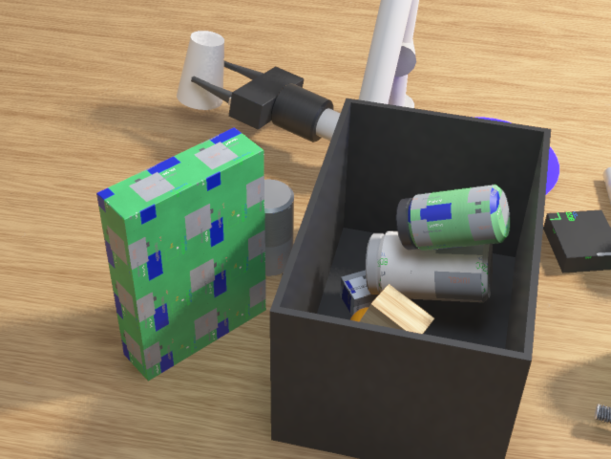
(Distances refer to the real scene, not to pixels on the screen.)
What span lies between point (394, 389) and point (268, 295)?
32.5 cm

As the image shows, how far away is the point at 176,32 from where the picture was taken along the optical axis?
1764 millimetres

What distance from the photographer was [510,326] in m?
1.200

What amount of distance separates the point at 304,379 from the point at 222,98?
0.564 meters

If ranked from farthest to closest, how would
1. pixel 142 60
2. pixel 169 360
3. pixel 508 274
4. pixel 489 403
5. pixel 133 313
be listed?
pixel 142 60, pixel 508 274, pixel 169 360, pixel 133 313, pixel 489 403

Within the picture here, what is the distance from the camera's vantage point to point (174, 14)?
1808 millimetres

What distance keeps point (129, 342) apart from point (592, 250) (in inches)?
24.81

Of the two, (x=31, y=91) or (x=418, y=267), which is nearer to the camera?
(x=418, y=267)

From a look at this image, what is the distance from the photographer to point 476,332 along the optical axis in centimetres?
124.2

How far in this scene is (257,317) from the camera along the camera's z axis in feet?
4.126

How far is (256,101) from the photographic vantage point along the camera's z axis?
4.632 feet

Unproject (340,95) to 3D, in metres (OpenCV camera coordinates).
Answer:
(0.059, -0.225, 1.627)

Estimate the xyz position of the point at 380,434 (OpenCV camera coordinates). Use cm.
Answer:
(8.2, 22.5, 106.4)

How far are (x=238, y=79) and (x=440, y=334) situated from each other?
0.638 metres

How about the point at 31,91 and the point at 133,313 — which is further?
the point at 31,91

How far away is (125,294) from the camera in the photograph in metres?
1.099

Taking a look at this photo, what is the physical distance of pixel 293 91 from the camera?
1.434 m
